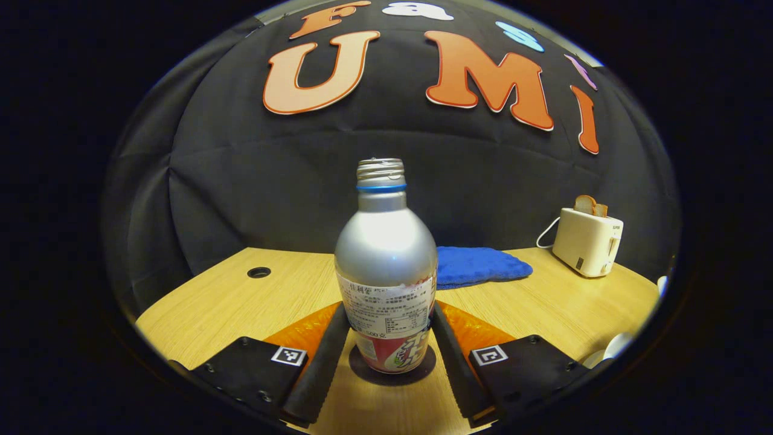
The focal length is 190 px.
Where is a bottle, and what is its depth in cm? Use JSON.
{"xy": [384, 246], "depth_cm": 8.2}
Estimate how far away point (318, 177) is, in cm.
34.9
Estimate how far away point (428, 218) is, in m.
0.387
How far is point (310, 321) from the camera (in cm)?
9.7
